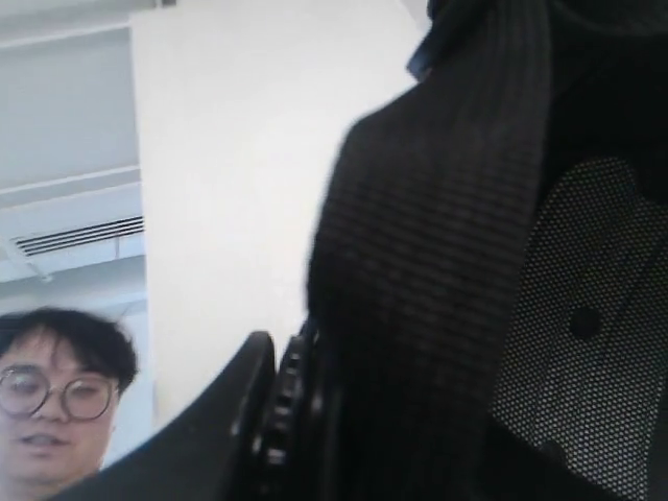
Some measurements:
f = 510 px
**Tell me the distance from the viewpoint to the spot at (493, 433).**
It's roughly 2.9 in from the lens.

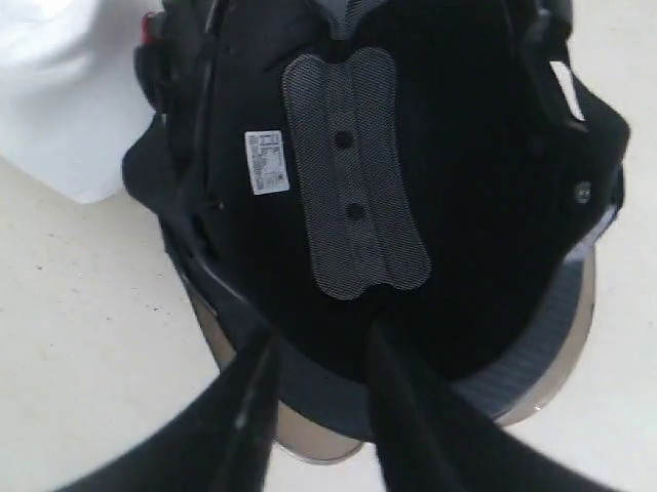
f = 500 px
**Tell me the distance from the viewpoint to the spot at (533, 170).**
It's roughly 11.4 in from the lens.

